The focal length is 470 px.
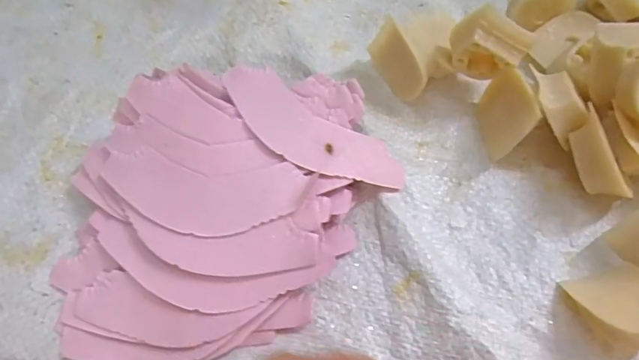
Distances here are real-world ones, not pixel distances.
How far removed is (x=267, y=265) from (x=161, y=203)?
0.06 meters

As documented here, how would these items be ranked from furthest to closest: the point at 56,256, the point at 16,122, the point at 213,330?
the point at 16,122
the point at 56,256
the point at 213,330

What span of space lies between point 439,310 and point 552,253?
6.9 centimetres

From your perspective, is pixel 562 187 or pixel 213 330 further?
pixel 562 187

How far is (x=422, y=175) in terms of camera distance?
266 millimetres

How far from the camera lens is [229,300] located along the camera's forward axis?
0.22 metres

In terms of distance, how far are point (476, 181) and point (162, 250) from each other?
17.0 centimetres

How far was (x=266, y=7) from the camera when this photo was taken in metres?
0.32

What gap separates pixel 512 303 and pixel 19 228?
0.856 ft

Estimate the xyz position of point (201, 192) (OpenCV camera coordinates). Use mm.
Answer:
(-59, 6, 237)

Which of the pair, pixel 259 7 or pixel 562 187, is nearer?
pixel 562 187

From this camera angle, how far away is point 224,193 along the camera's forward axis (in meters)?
0.24

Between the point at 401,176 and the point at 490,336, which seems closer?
the point at 490,336

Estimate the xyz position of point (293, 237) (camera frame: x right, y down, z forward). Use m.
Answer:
(-0.012, 0.027, 0.225)

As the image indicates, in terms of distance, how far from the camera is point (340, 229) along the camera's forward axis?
0.821ft

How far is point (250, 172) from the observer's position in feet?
0.78

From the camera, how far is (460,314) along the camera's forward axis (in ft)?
0.74

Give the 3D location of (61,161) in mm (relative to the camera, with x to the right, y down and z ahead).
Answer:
(-150, -11, 275)

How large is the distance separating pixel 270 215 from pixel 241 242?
1.9cm

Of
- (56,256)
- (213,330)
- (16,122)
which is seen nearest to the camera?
(213,330)

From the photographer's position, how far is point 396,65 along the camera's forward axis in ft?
0.92

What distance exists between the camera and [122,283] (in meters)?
0.23

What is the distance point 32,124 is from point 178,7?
0.12 metres
